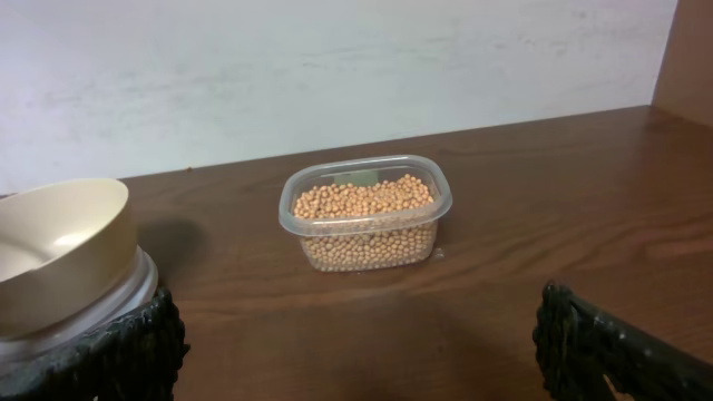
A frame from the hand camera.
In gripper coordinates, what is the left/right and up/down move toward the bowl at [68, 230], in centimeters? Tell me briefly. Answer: Move the gripper 29.9 centimeters left and 11.4 centimeters down.
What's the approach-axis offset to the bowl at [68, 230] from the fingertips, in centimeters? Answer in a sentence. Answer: To be level with the bowl at [68, 230], the gripper must still advance 25.3 centimeters.
